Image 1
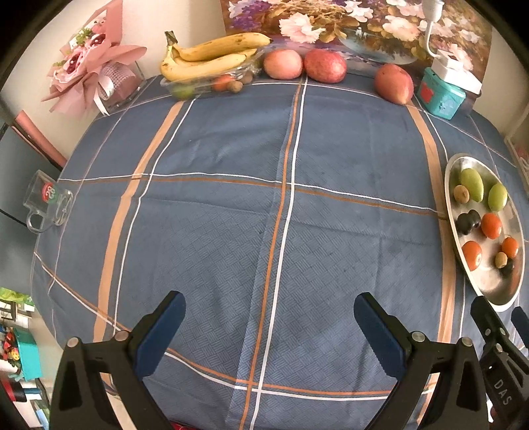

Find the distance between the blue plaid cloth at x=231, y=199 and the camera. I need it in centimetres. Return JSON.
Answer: {"result_cm": 21.6}
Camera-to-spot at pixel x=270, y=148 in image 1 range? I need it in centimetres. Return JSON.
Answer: {"result_cm": 23.4}
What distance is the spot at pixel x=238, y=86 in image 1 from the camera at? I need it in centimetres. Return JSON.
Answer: {"result_cm": 27.2}
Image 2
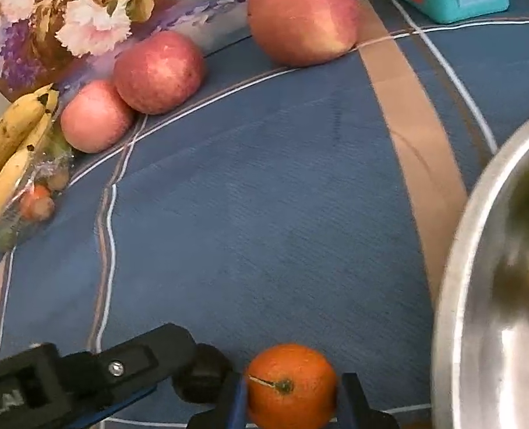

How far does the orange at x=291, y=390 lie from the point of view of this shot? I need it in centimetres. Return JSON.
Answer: {"result_cm": 10.6}
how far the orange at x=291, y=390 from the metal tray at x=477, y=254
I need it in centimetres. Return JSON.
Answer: {"result_cm": 7.6}
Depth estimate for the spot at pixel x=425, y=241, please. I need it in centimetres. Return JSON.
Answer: {"result_cm": 13.3}
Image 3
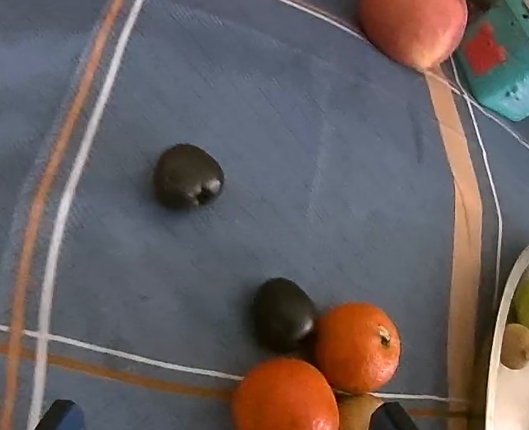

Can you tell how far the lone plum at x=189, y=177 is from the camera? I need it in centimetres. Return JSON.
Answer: {"result_cm": 15.6}
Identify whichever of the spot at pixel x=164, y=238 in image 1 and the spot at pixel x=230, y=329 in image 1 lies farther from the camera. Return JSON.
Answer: {"result": "spot at pixel x=164, y=238 in image 1"}
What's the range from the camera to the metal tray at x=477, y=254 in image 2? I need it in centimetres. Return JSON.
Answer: {"result_cm": 9.8}
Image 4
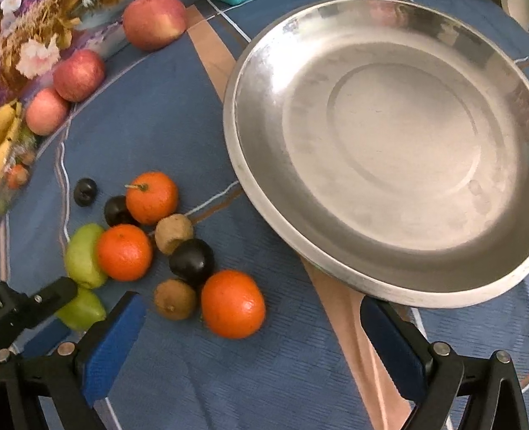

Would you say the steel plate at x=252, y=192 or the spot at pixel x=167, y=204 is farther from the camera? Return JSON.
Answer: {"result": "spot at pixel x=167, y=204"}
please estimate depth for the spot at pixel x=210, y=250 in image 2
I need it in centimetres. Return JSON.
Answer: {"result_cm": 18.3}
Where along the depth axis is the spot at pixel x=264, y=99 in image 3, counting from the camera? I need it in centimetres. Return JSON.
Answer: {"result_cm": 20.2}
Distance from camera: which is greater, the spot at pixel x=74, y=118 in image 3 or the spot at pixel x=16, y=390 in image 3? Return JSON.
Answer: {"result": "spot at pixel x=74, y=118 in image 3"}
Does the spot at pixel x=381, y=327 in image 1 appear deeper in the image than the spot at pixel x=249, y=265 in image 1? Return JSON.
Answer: {"result": false}
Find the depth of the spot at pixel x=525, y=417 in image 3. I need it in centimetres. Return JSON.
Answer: {"result_cm": 21.7}
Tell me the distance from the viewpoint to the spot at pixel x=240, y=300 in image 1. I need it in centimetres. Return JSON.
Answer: {"result_cm": 18.0}
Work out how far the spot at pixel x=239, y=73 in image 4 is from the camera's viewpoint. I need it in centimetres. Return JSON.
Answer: {"result_cm": 14.5}
